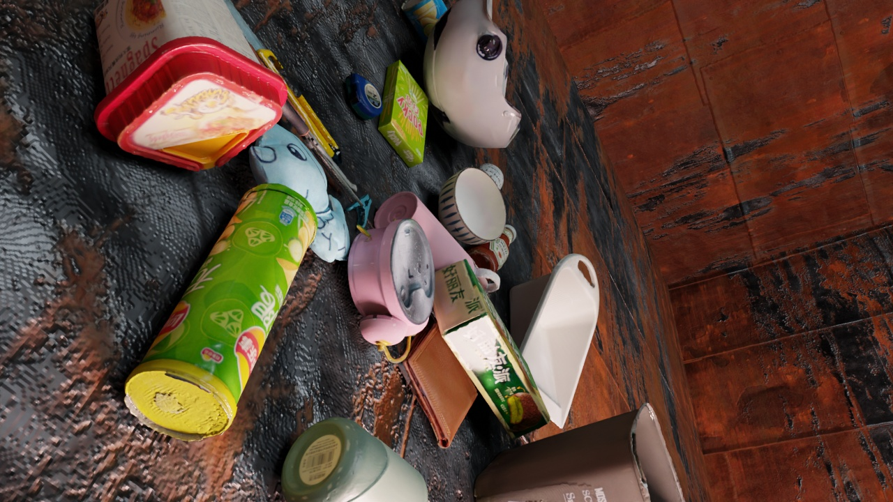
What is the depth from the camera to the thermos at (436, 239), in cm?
83.7
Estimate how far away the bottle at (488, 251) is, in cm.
105.6
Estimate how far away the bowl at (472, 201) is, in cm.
97.4
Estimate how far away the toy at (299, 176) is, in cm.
63.5
